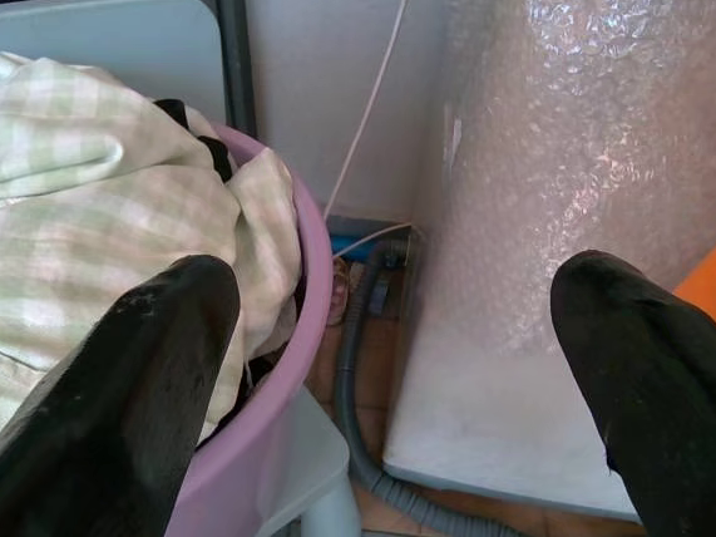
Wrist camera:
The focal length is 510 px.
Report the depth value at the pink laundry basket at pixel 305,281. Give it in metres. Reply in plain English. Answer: It's 0.293 meters away.
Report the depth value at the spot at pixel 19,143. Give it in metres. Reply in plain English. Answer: It's 0.235 meters away.
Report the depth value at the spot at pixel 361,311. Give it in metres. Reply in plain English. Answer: It's 0.945 meters away.
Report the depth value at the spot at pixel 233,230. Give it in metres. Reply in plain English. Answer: It's 0.299 meters away.
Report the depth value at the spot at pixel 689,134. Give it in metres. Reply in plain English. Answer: It's 0.262 meters away.
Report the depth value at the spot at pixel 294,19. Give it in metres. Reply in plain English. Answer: It's 0.857 meters away.
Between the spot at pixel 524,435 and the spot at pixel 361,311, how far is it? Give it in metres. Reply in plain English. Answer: Just about 0.405 meters.
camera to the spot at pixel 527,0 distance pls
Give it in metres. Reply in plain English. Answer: It's roughly 0.243 meters from the lens.
